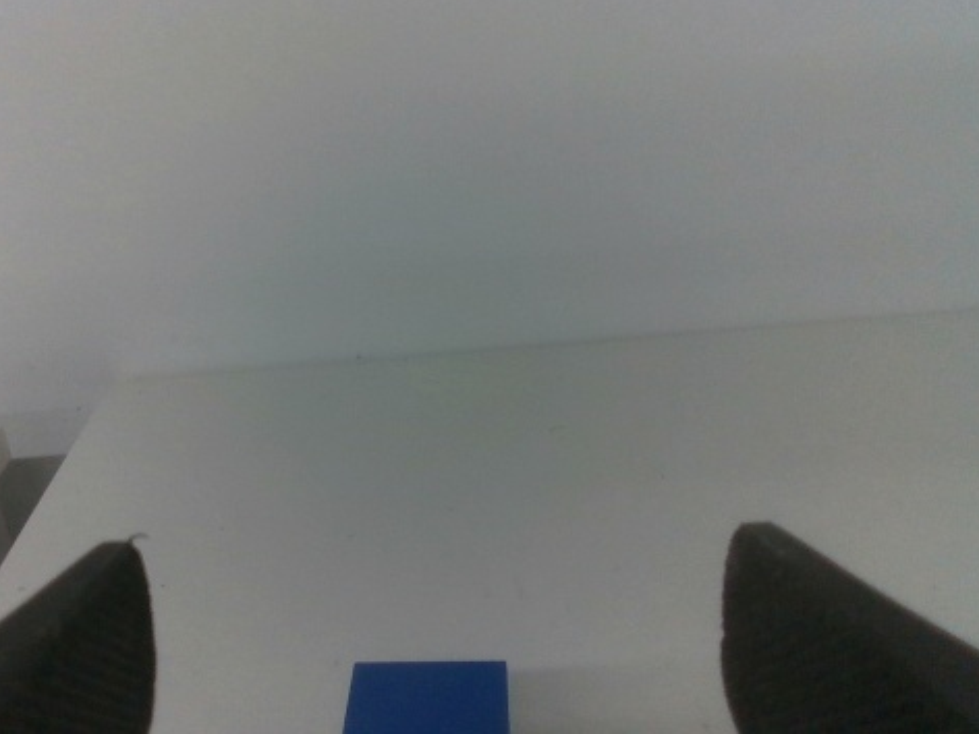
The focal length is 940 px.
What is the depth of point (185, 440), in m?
0.572
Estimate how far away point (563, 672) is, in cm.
37.3
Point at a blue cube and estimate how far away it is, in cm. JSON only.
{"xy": [432, 699], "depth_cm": 29.2}
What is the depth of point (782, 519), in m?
0.449
